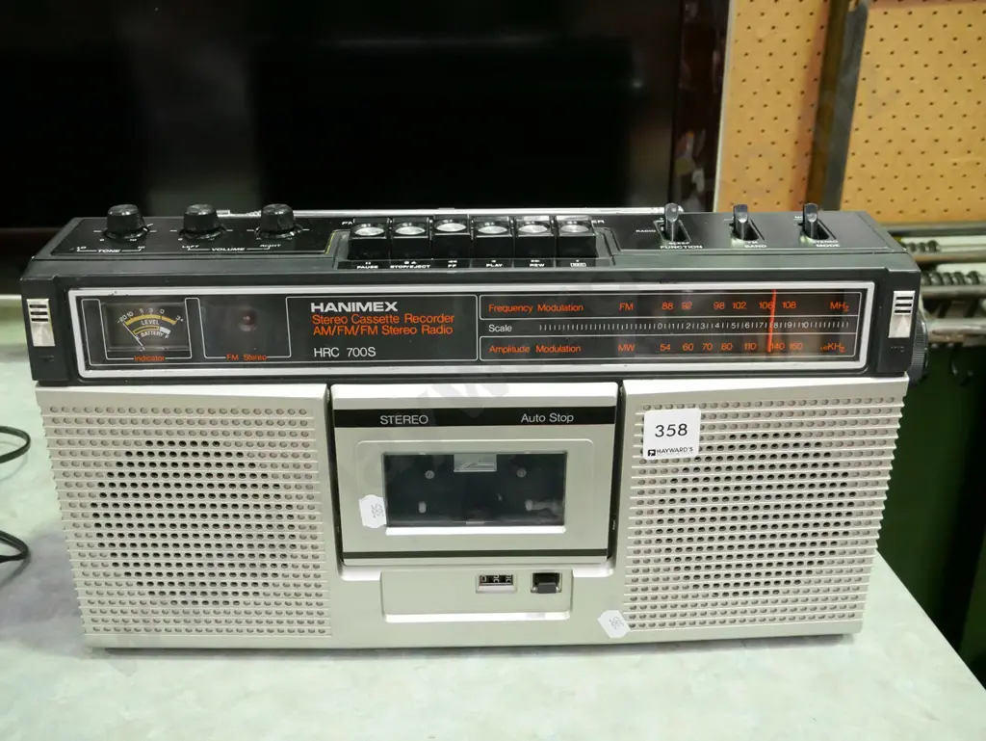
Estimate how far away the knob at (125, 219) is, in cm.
53.0
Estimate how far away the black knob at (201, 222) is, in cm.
53.0
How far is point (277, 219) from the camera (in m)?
0.53
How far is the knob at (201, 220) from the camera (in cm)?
53.0
